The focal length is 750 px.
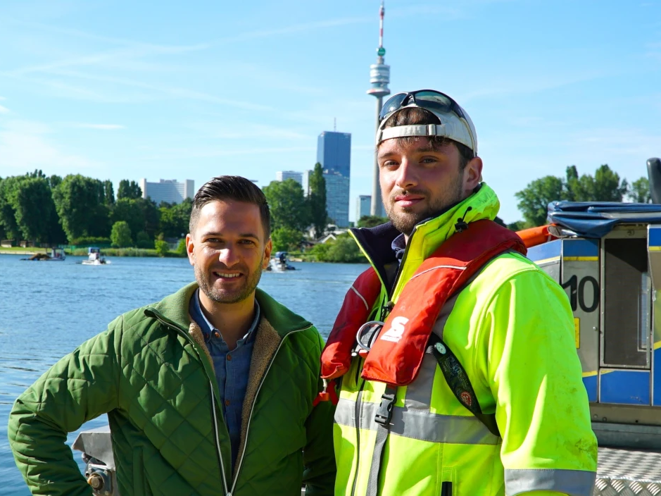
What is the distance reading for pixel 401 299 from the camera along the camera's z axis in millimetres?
2555

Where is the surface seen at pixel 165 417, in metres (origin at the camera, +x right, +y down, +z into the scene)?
(-0.65, 0.67, 2.94)

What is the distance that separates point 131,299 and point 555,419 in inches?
1725

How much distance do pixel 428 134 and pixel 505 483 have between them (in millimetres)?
1188

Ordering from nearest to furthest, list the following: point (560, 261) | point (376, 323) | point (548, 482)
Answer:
1. point (548, 482)
2. point (376, 323)
3. point (560, 261)

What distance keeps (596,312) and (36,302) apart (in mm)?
37112

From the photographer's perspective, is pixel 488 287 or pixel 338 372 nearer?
pixel 488 287

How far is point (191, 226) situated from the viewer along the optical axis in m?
3.23

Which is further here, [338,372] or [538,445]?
[338,372]

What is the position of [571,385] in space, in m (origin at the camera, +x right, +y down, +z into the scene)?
(0.68, 0.39, 2.14)

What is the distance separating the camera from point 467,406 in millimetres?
2324

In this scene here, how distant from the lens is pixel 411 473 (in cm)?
239

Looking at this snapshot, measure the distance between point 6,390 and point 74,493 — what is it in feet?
48.5

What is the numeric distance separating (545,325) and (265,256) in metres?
1.49

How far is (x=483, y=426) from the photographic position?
2323 mm

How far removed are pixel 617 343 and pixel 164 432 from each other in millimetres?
6014

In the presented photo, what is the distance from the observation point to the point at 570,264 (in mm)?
7704

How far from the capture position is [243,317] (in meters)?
3.21

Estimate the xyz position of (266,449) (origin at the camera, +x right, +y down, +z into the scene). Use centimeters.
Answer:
(-26, 81, 300)

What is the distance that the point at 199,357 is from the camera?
298 centimetres

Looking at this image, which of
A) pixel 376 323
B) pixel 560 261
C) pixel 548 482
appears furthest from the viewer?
pixel 560 261

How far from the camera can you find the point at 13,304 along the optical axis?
38.7m

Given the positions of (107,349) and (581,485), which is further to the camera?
(107,349)
